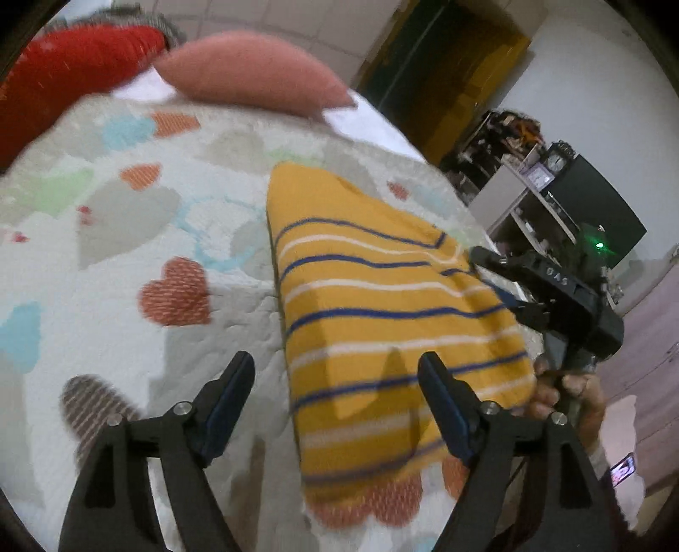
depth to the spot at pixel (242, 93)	15 inches
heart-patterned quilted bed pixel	(127, 255)
